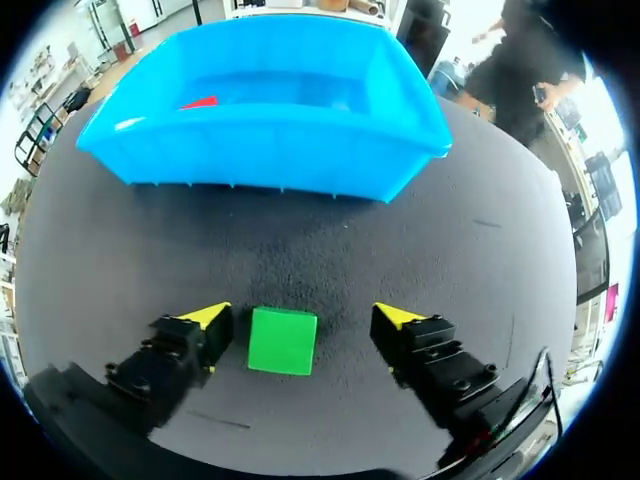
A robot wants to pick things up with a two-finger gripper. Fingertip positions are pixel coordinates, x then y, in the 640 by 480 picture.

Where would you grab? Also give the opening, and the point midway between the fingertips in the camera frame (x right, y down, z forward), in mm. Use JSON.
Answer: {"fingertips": [[237, 331], [331, 338]], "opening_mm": 53, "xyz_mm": [-14, 57, 106]}

